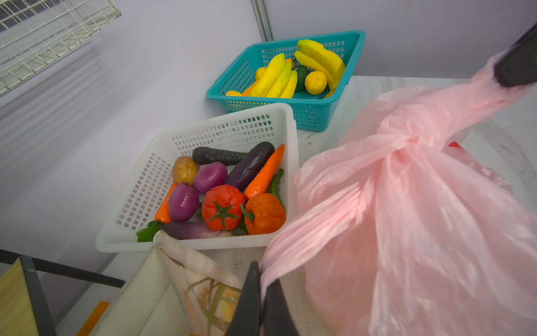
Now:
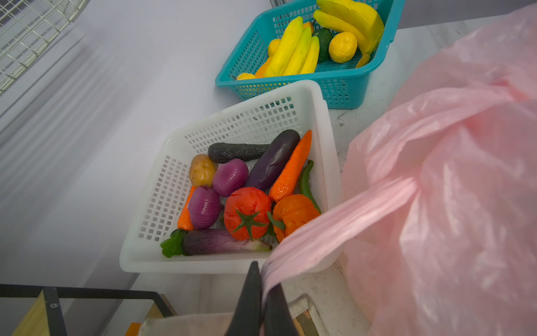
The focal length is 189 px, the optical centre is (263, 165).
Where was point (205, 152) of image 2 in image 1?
[189, 154]
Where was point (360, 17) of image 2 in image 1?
[330, 62]
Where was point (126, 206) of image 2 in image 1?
[105, 196]
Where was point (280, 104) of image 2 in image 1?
[260, 120]
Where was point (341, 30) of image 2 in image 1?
[315, 69]
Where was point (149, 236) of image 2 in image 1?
[127, 224]
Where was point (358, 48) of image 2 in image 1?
[328, 85]
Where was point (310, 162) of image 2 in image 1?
[281, 170]
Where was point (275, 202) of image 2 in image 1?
[248, 199]
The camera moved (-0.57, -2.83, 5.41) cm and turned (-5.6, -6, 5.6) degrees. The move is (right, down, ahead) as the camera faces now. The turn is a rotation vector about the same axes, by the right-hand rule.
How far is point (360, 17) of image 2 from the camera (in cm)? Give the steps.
Match in image 1: (330, 62)
Lens distortion: small, but non-square pixels can throw off triangulation
Depth ~ 37.5 cm
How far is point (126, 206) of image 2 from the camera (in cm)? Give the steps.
Match in image 1: (105, 196)
Lens distortion: small
Corrected for the turn = (105, 196) rotated by (5.6, 6, -5.6) degrees = (140, 189)
Parallax in y = 189 - 206 = -17 px
Pixels from centre = 189 - 165 = 24 px
Depth = (focal length * move down - pixels from centre * move ahead) / parallax = (189 * (-2.83) - 24 * 5.41) / (-17) = (-534.87 - 129.84) / (-17) = -664.71 / (-17) = 39.1 cm
